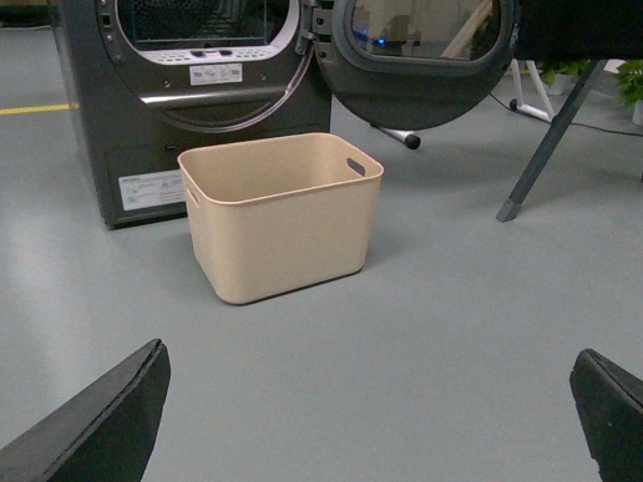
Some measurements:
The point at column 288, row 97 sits 121 cm from the camera.
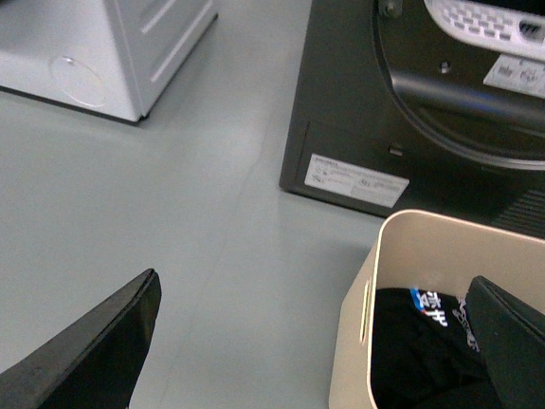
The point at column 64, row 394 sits 6 cm from the camera.
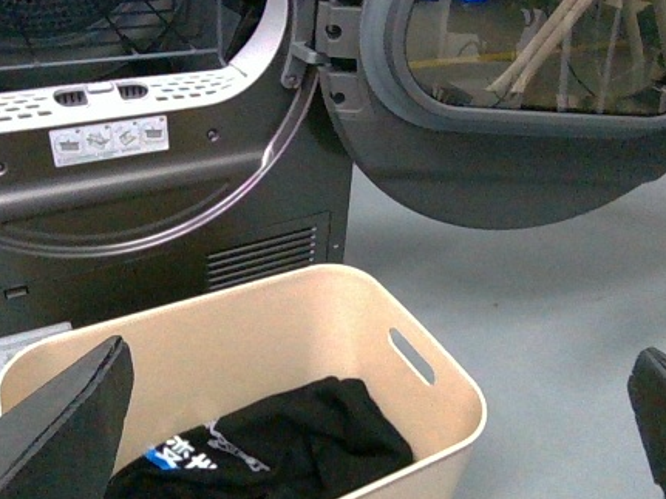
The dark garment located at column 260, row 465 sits 62 cm from the camera.
